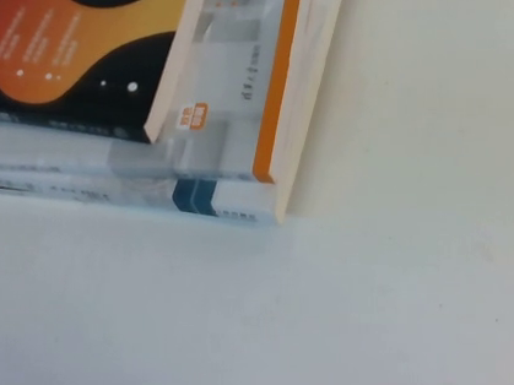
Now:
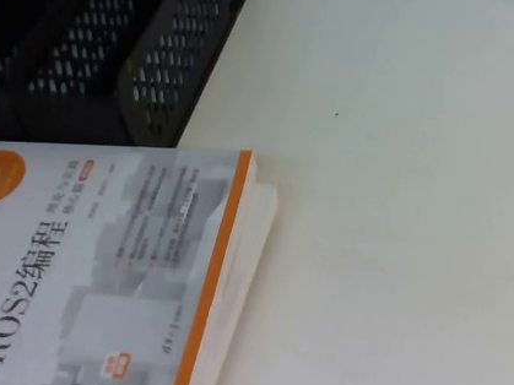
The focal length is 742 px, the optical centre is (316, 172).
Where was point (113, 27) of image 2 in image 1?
out of view
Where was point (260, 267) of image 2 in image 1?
[347, 2]
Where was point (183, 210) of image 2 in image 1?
out of view
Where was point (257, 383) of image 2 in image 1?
[354, 130]
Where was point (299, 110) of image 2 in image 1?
out of view
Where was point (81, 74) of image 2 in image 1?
out of view
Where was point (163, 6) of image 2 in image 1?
out of view
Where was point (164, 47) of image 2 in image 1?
out of view
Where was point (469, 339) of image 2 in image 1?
out of view
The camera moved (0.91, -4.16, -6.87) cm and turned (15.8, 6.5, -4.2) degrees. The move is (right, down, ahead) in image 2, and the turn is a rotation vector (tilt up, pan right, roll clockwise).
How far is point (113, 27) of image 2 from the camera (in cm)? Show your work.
Match in image 1: out of view, so can't triangulate
Depth ≈ 63.0 cm
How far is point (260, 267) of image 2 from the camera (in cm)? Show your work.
Match in image 1: (347, 2)
Lens distortion: small
Corrected for the turn = (347, 2) rotated by (-15.8, -6.5, 4.2) degrees = (267, 209)
Shift in y = 209 - 267 = -58 px
Pixels from centre = 209 - 172 = 37 px
Depth = (focal length · move down - pixels from centre · move ahead) / shift = (742 · (-4.16) - 37 · (-6.87)) / (-58) = (-3086.72 - (-254.19)) / (-58) = -2832.53 / (-58) = 48.8 cm
